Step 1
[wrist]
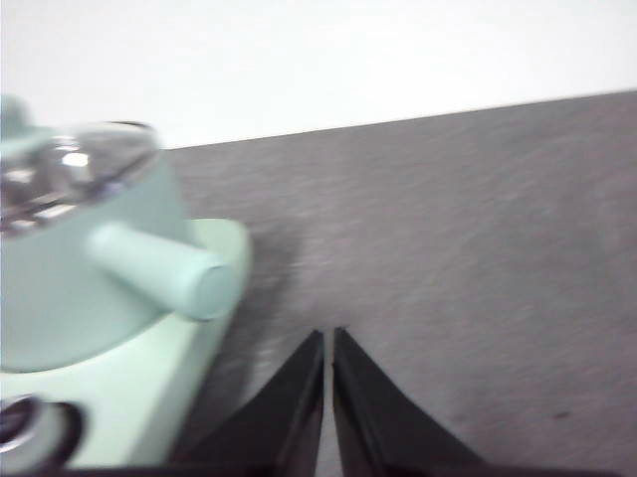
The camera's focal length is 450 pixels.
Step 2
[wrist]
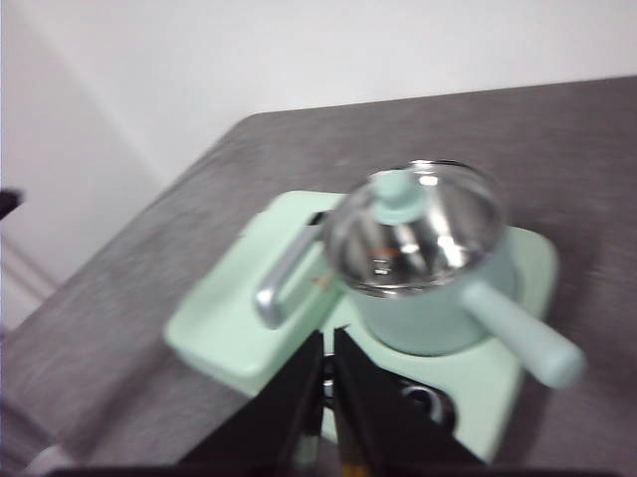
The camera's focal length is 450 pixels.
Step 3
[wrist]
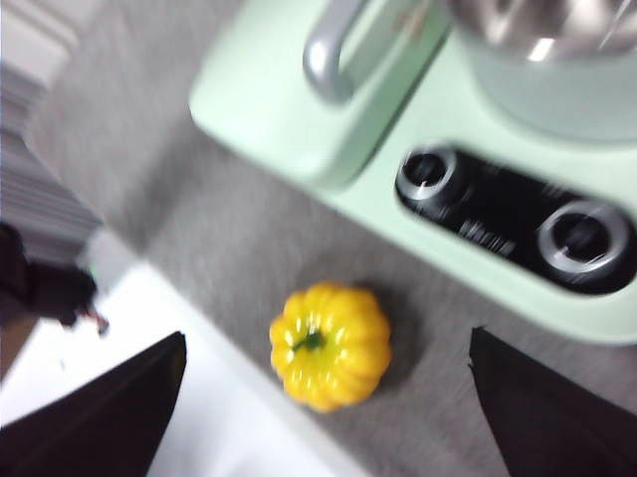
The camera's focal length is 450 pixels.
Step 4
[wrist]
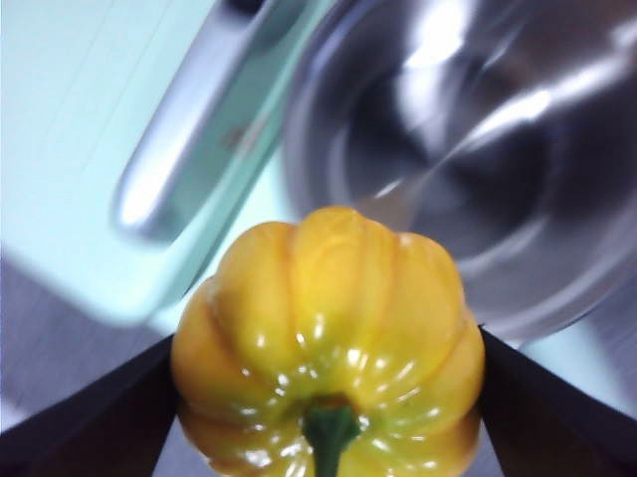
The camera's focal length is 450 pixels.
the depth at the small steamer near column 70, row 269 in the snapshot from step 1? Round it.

around 23 centimeters

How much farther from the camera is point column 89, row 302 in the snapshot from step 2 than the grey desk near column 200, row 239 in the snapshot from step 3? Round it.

33 centimeters

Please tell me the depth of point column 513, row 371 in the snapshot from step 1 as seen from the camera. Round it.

around 26 centimeters

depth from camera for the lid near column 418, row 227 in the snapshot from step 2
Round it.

around 37 centimeters

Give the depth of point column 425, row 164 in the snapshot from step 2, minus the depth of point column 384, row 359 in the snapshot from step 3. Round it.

13 centimeters

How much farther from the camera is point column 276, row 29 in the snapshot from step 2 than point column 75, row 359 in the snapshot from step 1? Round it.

64 centimeters

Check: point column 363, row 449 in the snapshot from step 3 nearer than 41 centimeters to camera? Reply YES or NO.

YES

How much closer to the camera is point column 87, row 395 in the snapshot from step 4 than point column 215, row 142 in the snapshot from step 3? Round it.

38 centimeters

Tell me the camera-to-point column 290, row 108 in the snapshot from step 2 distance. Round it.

around 104 centimeters

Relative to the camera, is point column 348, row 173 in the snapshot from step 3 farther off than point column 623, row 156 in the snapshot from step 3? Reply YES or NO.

YES

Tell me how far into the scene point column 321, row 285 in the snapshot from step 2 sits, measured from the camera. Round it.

around 46 centimeters

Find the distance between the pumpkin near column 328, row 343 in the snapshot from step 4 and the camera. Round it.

around 10 centimeters

